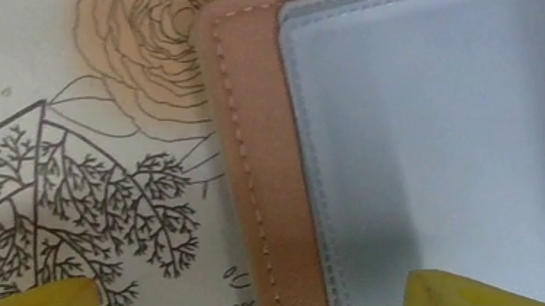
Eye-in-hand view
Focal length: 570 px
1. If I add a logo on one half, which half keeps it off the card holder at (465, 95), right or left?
Left
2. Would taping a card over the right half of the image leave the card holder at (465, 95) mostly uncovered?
No
